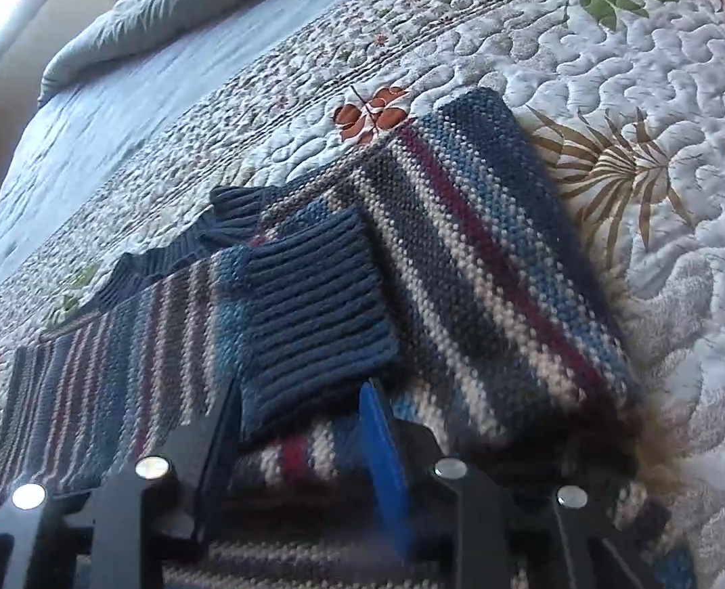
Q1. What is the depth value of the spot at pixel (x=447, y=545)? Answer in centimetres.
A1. 6.5 centimeters

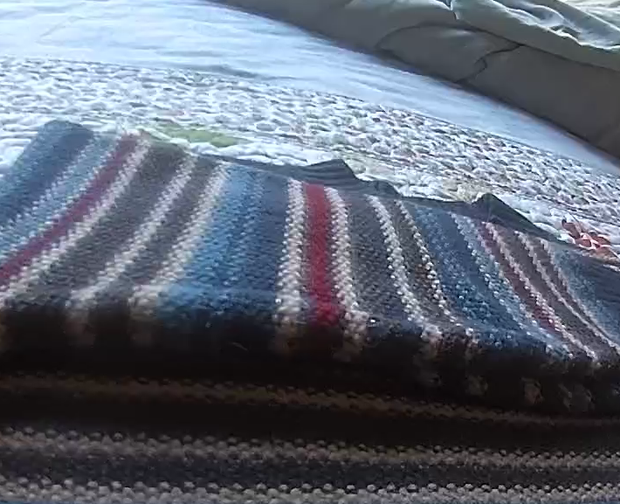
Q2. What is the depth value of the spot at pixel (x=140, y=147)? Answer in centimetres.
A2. 27.1 centimeters

